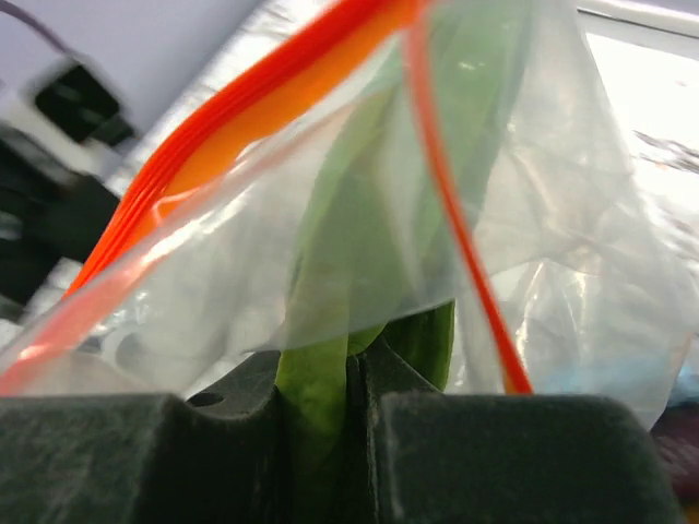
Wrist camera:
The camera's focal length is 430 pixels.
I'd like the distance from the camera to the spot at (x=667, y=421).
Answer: 21.9 centimeters
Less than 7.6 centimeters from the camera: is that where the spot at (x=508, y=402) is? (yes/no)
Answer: yes
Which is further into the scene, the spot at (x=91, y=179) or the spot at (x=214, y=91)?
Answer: the spot at (x=214, y=91)
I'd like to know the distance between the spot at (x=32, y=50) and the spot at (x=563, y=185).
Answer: 54.9 centimeters
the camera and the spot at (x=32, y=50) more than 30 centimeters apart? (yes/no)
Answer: yes
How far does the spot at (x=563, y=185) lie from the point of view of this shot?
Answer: 29.7 centimeters
